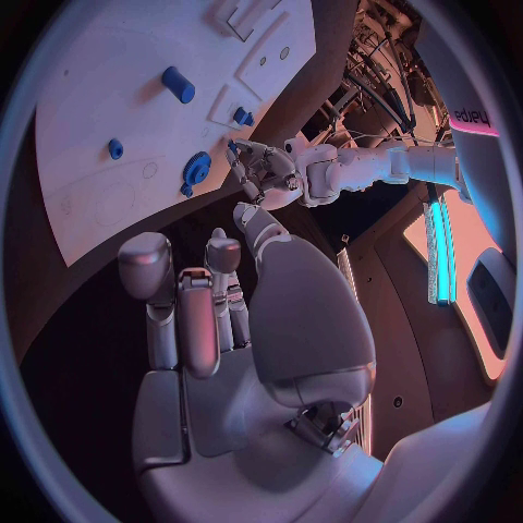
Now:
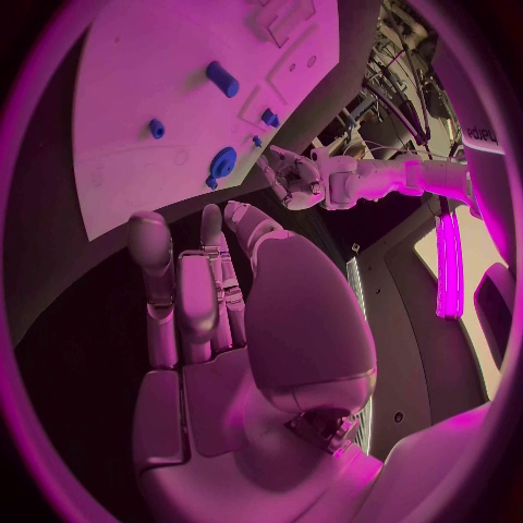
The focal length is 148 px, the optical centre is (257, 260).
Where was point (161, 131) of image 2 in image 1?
[120, 151]
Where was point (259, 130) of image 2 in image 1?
[233, 130]
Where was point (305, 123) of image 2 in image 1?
[285, 118]
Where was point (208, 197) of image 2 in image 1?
[186, 205]
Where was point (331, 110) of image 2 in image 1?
[313, 103]
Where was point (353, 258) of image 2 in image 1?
[343, 249]
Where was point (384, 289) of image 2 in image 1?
[375, 277]
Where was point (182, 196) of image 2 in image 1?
[157, 208]
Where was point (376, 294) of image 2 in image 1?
[368, 283]
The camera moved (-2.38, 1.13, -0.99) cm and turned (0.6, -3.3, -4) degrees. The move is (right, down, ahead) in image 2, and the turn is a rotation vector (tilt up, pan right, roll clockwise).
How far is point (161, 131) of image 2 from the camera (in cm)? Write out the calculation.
In image 1: (120, 151)
Lens distortion: too large to triangulate
Depth by eye ≈ 10.5 cm
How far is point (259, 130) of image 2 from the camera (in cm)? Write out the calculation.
In image 1: (233, 130)
Lens distortion: too large to triangulate
Depth by eye ≈ 27.3 cm
